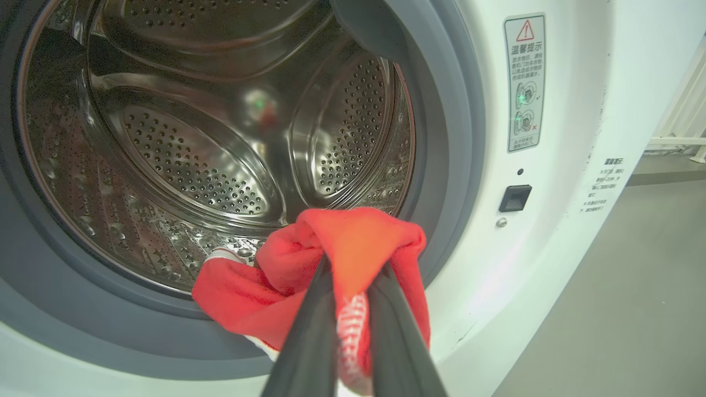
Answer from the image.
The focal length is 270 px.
[request] Can you tell me whether the spot at (454,244) or the spot at (455,114) is closer to the camera?
[reply] The spot at (455,114).
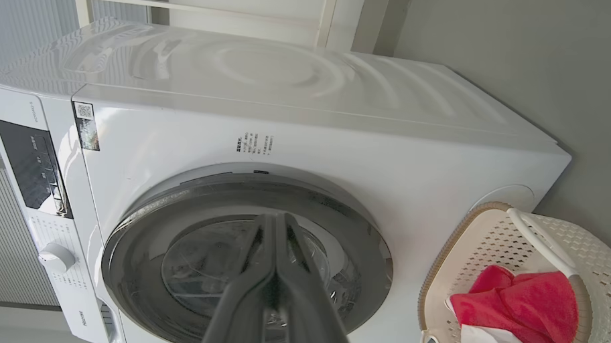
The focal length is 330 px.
[request] Can you tell me whether the spot at (120,268) or the spot at (210,13) is closer to the camera?
[reply] The spot at (120,268).
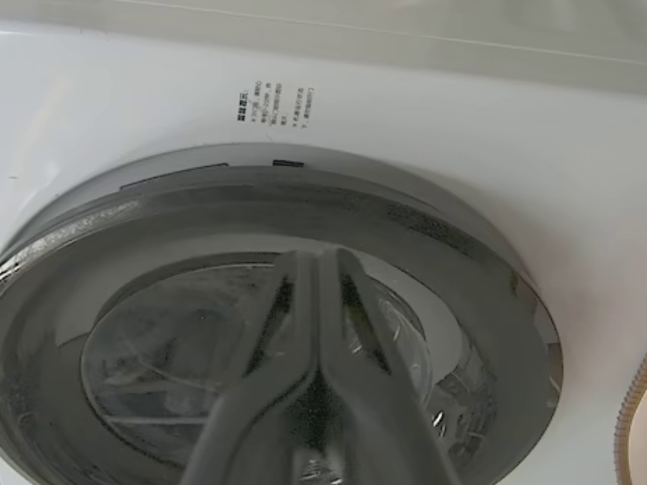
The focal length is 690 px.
[request] Can you tell me whether the spot at (477,137) or the spot at (96,471) is closer to the camera?
[reply] The spot at (477,137).
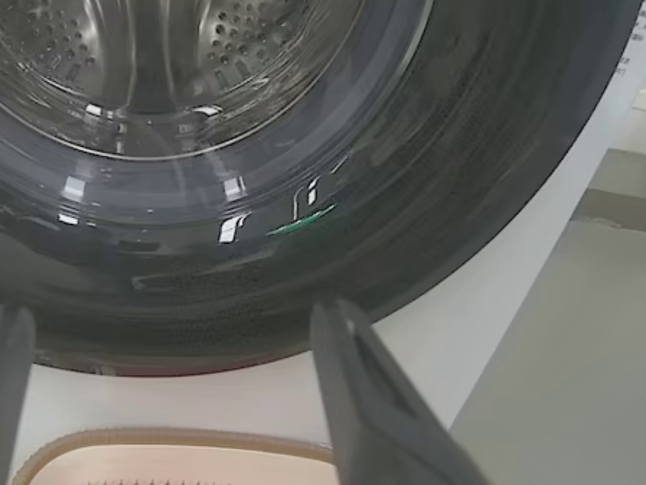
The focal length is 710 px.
[request] Can you tell me whether the spot at (479,0) or the spot at (577,155) is closer to the camera?
[reply] The spot at (479,0).
